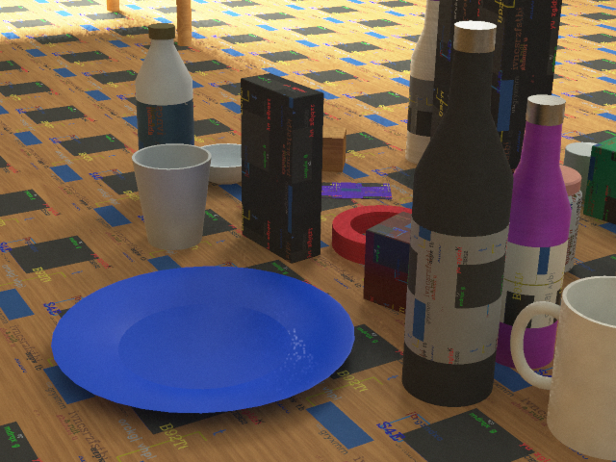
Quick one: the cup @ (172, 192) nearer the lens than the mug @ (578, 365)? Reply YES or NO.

NO.

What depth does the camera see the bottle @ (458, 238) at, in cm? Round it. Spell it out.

Seventy-seven centimetres.

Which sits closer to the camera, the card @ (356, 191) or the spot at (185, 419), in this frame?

The spot at (185, 419).

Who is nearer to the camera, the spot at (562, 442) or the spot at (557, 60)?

The spot at (562, 442).

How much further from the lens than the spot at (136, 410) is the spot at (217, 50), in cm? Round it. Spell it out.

One hundred thirteen centimetres.

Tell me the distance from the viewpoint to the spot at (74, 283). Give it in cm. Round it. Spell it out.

One hundred three centimetres.

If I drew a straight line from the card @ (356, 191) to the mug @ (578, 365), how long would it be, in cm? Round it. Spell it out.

Fifty-six centimetres.

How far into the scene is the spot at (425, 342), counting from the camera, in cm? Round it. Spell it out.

Eighty-two centimetres.

